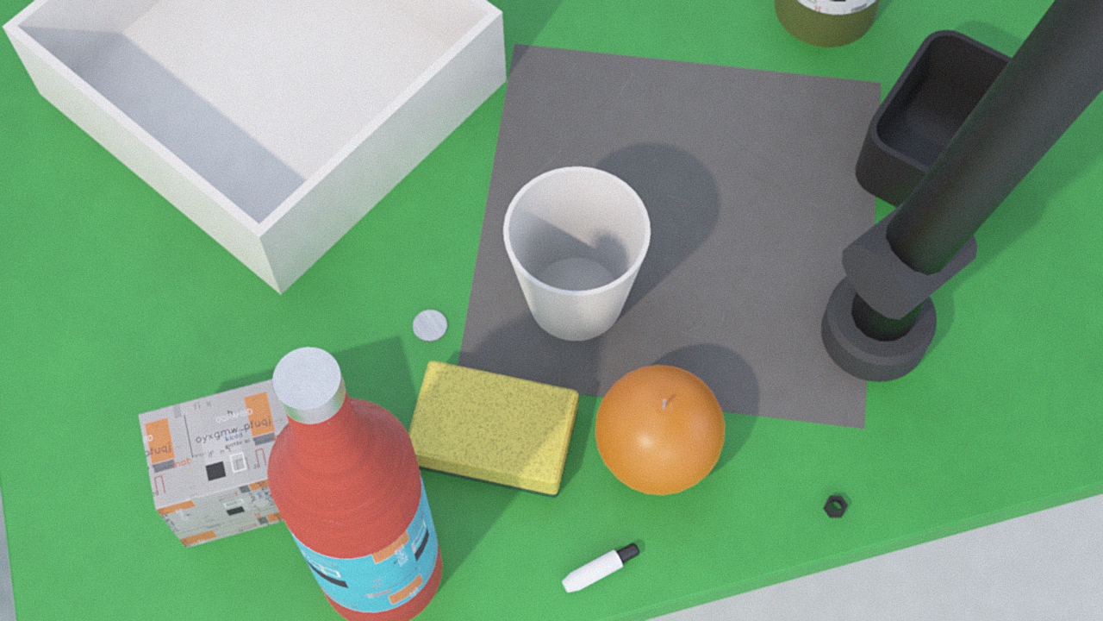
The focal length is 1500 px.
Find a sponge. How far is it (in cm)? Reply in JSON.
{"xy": [493, 429], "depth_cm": 94.0}
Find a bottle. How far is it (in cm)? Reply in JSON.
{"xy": [352, 494], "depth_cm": 73.1}
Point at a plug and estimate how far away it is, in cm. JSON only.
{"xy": [600, 567], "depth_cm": 92.0}
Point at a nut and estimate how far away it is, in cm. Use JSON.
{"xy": [838, 500], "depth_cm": 94.5}
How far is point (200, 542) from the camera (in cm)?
93.8
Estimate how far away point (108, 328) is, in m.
1.01
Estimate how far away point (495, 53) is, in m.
1.05
